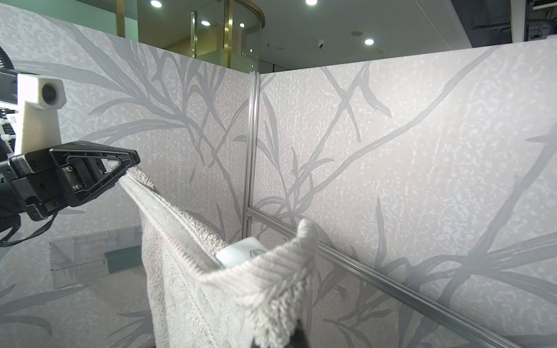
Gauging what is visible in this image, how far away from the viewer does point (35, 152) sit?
243 millimetres

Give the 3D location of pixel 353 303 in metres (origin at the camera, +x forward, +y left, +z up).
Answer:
(0.724, -0.240, -0.392)

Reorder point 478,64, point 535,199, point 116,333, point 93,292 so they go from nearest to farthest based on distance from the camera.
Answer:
point 535,199, point 478,64, point 93,292, point 116,333

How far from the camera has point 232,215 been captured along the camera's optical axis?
1.037 m

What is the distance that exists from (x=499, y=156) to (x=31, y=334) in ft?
4.096

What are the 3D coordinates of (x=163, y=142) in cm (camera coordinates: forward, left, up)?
(78.2, 39.2, 10.0)

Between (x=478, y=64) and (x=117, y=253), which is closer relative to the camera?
(x=478, y=64)

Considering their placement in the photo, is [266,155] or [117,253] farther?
[266,155]

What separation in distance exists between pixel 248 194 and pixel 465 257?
0.789 metres

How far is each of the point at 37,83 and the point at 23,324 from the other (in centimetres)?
75.3

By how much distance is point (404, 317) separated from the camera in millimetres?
615

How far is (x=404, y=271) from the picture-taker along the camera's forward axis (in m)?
0.607

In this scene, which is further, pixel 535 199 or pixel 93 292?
pixel 93 292

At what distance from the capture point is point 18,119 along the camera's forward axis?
0.813ft

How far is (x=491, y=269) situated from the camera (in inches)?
18.94

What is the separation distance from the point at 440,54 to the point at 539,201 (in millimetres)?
338

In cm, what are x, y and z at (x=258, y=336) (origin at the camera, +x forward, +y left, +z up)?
(6.7, 0.6, -4.6)

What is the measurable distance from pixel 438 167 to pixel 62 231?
39.91 inches

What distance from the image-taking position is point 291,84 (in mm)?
842

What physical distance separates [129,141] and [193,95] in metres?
0.255

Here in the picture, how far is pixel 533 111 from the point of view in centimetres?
42.6

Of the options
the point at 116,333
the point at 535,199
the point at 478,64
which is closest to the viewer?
the point at 535,199

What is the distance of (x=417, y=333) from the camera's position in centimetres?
59.3
